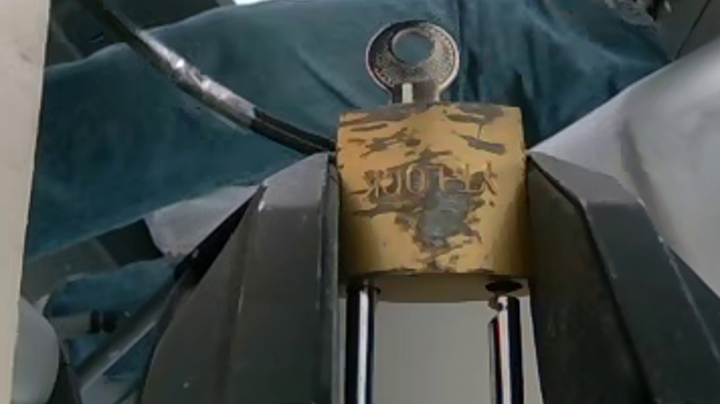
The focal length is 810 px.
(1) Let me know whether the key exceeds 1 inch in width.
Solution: No
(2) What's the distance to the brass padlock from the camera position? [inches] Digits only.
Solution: 3.7
